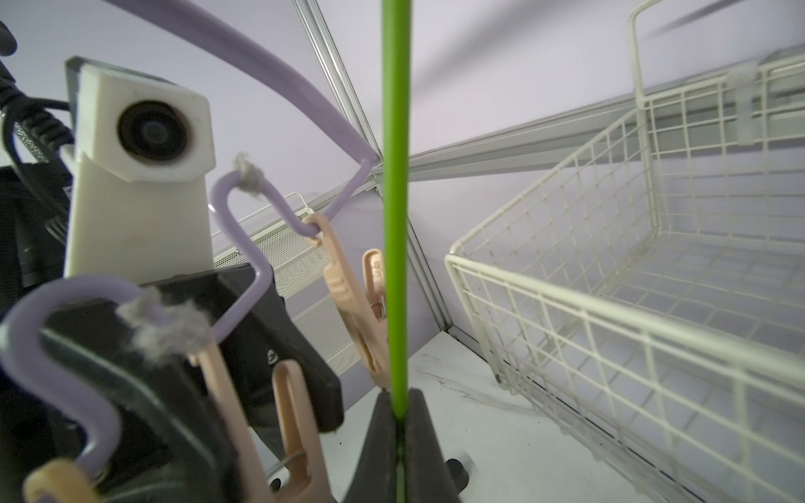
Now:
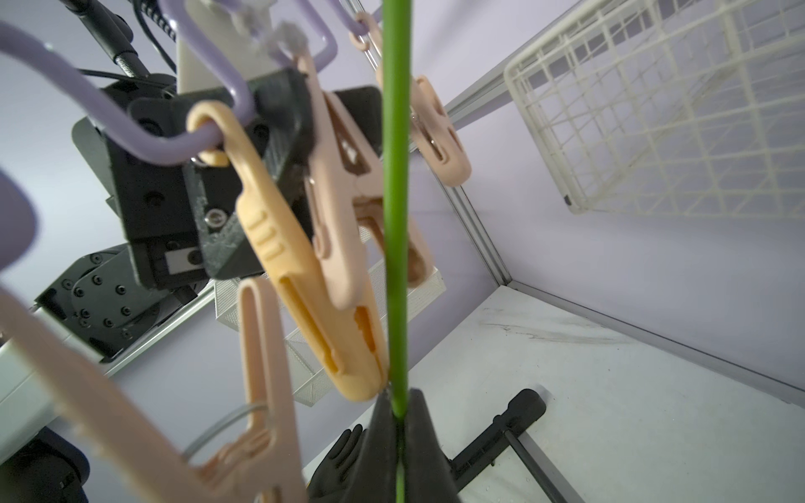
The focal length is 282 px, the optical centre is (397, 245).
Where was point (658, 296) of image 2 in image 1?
[576, 380]
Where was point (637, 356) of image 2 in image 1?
[553, 433]
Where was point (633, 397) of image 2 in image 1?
[547, 478]
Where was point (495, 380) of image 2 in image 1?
hidden
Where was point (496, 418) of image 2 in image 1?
hidden
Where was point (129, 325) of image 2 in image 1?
moved
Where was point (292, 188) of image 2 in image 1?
moved
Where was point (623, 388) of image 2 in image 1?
[539, 467]
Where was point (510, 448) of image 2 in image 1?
out of view
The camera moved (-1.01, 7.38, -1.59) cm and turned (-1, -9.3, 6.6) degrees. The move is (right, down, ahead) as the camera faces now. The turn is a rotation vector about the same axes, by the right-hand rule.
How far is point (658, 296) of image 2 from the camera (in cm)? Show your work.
In image 1: (576, 380)
Lens distortion: small, but non-square pixels can throw off triangulation
Estimated depth ~ 36.4 cm
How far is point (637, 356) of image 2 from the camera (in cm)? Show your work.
In image 1: (553, 433)
Lens distortion: small, but non-square pixels can throw off triangulation
Estimated depth ~ 38.2 cm
